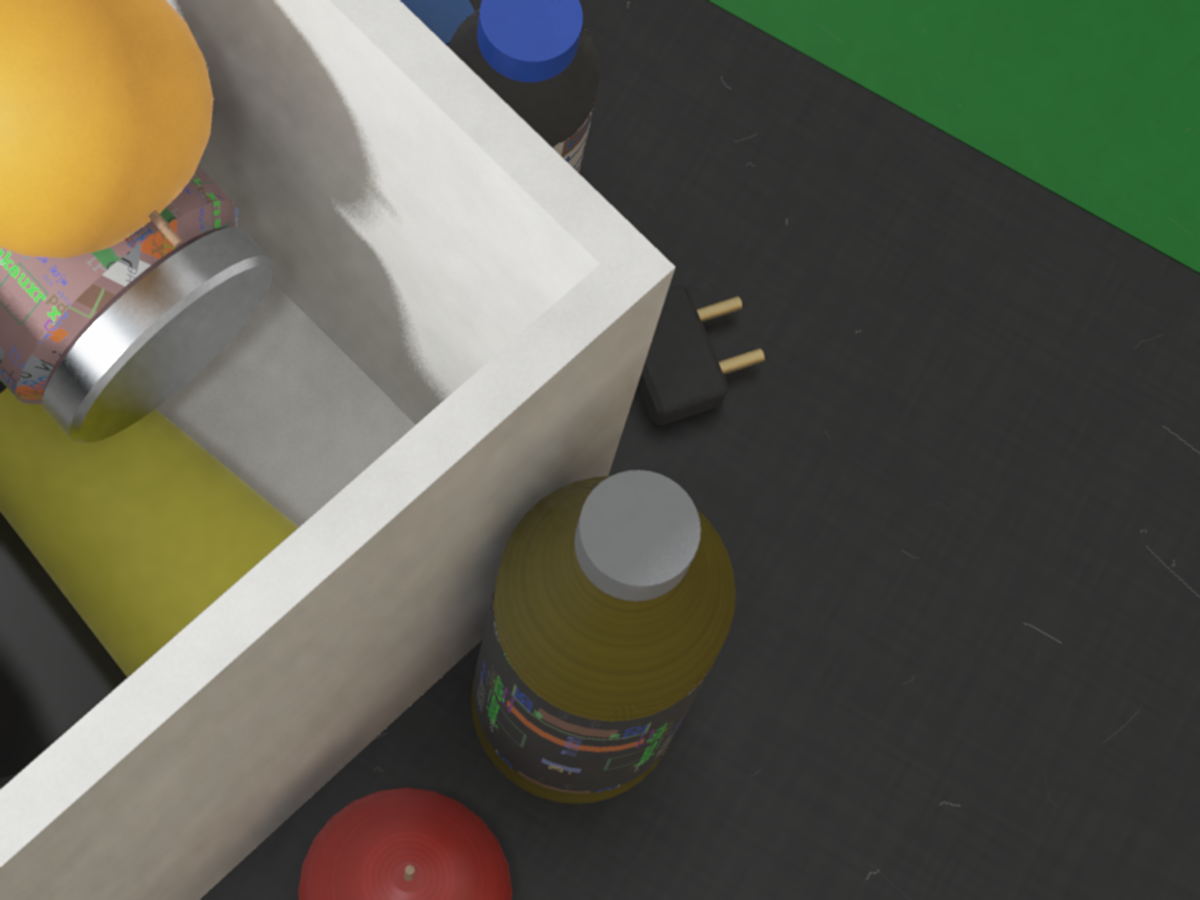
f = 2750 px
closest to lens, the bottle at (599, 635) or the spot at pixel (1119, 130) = the bottle at (599, 635)
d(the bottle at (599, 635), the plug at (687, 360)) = 7.3 inches
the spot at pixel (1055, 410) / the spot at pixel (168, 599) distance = 11.8 inches
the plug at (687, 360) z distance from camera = 34.1 inches
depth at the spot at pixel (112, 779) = 23.9 inches
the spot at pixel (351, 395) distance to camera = 34.0 inches
